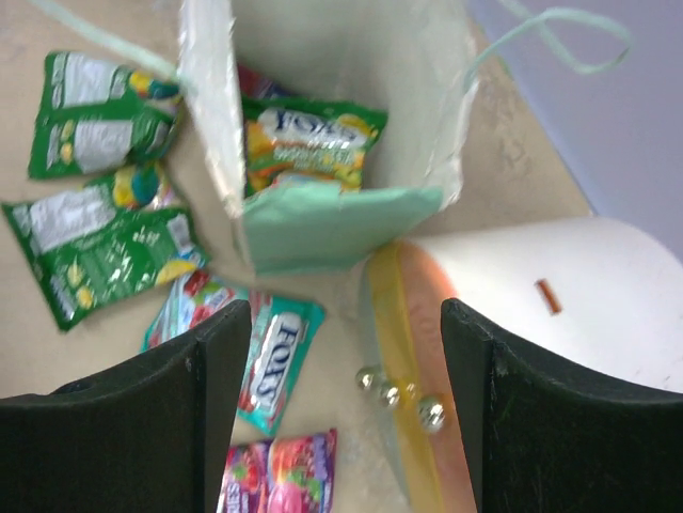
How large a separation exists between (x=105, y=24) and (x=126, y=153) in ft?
0.587

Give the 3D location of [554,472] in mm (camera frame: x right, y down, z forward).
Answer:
(34, 35, 69)

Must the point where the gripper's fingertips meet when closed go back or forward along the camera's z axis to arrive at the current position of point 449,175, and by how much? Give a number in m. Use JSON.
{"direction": "forward", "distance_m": 0.072}

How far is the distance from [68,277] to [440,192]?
0.355 m

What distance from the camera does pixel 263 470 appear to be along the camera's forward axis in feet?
1.291

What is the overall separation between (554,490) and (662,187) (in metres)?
0.527

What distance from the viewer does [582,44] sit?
46.7cm

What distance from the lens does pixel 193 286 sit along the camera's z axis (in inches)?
16.09

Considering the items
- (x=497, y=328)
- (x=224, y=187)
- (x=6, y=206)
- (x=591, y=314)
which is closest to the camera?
(x=497, y=328)

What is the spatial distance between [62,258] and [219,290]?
0.481 ft

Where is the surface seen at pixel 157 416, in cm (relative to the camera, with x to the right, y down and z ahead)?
(-3.5, 2.8, 7.7)

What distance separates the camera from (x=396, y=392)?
1.049 ft

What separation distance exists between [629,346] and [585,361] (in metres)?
0.032

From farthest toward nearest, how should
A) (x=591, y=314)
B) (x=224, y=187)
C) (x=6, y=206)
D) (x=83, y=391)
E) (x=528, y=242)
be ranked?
(x=6, y=206) → (x=528, y=242) → (x=591, y=314) → (x=224, y=187) → (x=83, y=391)

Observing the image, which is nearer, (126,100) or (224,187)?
(224,187)

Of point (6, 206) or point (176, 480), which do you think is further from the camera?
point (6, 206)

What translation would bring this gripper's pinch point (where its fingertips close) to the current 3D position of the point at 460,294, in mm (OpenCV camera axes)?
(65, 2, 89)

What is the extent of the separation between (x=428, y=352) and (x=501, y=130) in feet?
1.241

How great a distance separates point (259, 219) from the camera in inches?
8.49

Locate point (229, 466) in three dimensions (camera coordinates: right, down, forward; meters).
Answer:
(-0.111, 0.191, 0.389)

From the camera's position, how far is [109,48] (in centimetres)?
45.3

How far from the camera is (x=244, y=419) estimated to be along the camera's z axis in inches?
16.24

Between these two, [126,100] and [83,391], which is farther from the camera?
[126,100]

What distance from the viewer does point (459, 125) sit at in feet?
0.762

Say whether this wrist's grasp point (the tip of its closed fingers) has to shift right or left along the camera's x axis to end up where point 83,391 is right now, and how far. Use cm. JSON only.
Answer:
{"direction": "left", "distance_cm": 4.4}

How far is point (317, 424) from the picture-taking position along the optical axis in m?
0.443

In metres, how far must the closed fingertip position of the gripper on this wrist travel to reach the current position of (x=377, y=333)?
0.225
